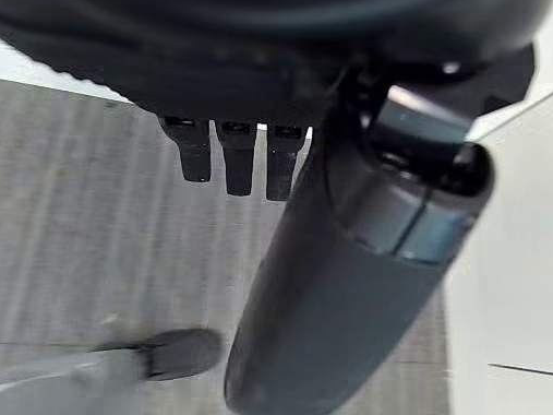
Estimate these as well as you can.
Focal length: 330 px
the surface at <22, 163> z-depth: 59.8 cm
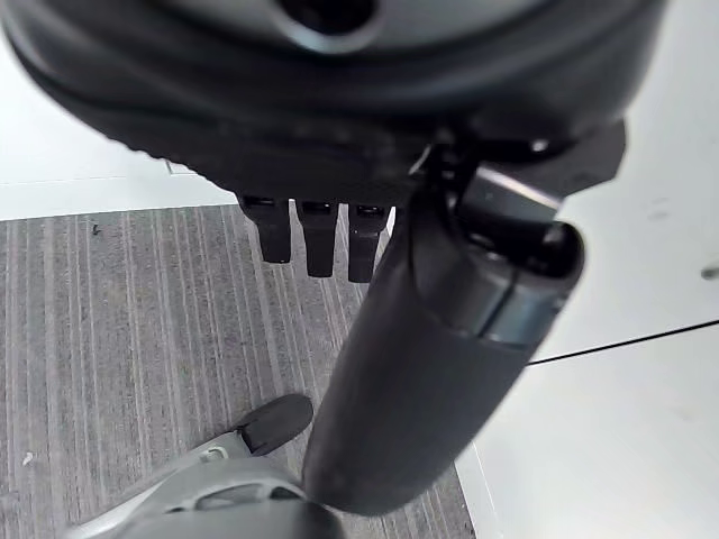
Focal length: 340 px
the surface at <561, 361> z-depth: 37.5 cm
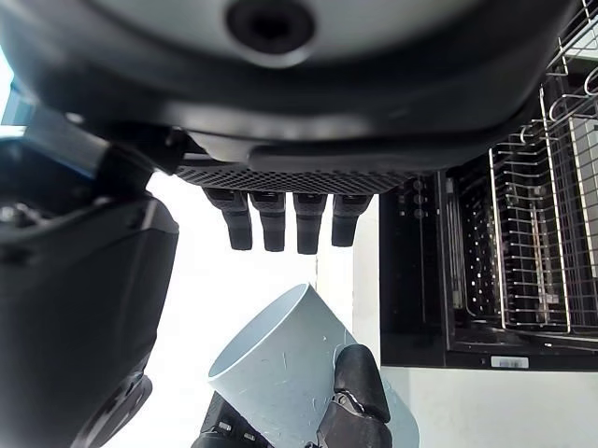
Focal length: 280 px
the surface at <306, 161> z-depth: 6.1 cm
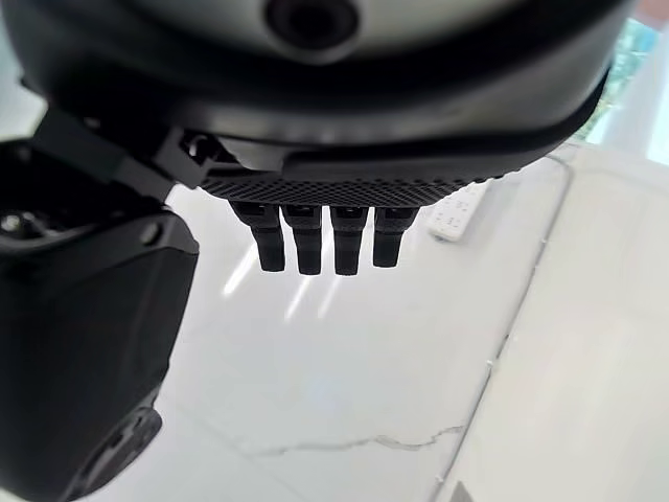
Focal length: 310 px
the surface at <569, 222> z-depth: 56.0 cm
